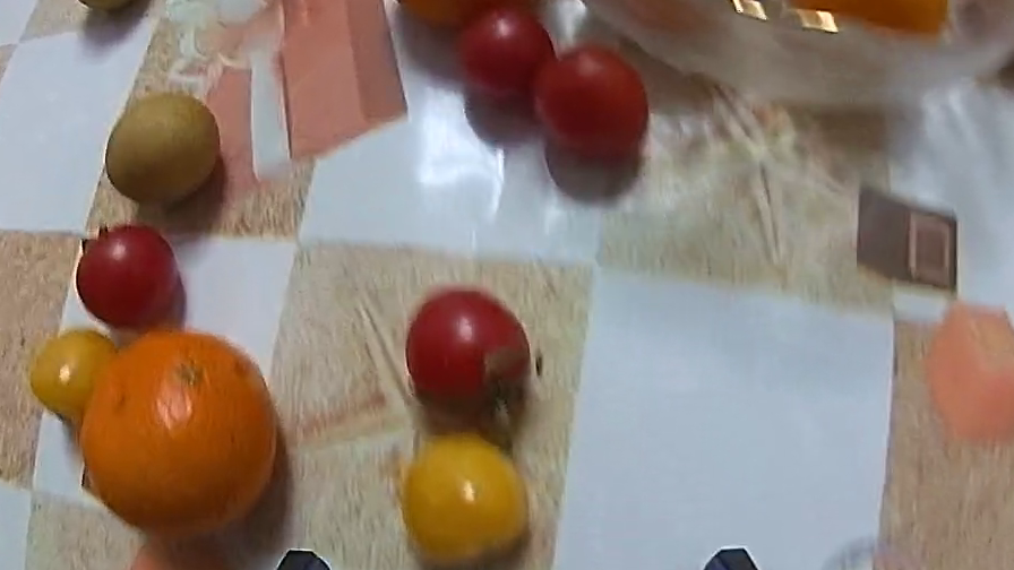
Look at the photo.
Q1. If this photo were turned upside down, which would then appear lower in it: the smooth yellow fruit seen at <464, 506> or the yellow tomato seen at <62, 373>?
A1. the yellow tomato

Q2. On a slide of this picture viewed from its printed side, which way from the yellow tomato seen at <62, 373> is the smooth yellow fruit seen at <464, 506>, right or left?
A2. right

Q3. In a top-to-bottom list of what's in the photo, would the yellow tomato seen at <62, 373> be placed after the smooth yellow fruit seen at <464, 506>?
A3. no

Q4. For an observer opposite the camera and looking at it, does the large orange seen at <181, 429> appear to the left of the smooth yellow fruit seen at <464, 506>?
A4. no

